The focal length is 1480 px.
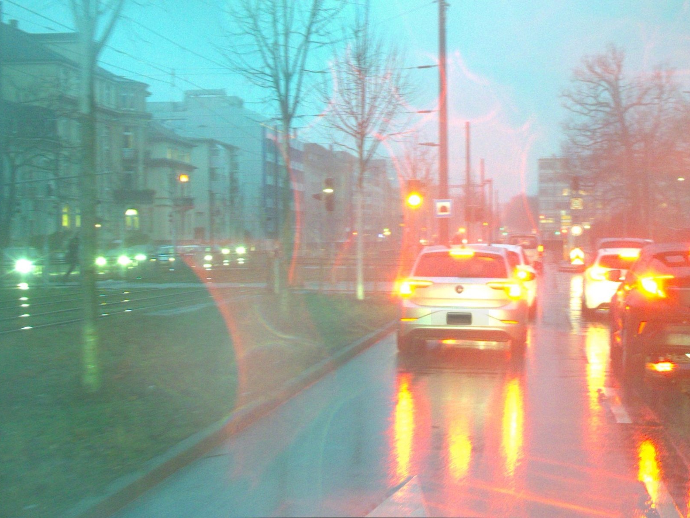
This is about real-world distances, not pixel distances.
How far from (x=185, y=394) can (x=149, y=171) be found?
48.3 meters

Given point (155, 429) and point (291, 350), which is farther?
point (291, 350)

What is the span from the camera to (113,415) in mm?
11618

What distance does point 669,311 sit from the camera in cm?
1544

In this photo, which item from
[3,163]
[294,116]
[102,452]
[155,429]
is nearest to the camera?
[102,452]

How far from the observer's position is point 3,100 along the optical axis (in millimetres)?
43711

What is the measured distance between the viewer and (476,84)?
49041mm

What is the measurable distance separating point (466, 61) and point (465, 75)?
46 cm

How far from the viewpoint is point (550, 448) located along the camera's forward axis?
1863 centimetres

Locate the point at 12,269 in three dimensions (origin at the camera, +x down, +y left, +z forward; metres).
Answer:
(0.35, 11.61, 51.69)

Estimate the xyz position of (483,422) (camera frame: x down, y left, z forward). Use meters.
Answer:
(2.07, -1.76, 18.81)

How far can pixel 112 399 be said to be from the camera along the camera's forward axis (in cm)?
1257

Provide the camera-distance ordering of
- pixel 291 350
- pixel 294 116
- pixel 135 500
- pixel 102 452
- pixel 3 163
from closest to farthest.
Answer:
pixel 135 500, pixel 102 452, pixel 291 350, pixel 294 116, pixel 3 163

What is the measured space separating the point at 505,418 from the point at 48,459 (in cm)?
1029

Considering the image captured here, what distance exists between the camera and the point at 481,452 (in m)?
18.8

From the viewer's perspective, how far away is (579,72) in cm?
6854

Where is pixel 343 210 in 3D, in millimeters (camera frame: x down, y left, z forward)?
(-1586, 35, 49012)

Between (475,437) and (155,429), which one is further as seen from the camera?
(475,437)

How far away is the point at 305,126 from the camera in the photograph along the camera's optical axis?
74.5ft

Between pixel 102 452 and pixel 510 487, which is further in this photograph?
pixel 510 487

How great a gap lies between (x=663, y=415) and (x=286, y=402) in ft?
14.8

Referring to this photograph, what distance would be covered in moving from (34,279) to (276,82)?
26.3 meters

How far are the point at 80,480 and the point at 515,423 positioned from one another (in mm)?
10800
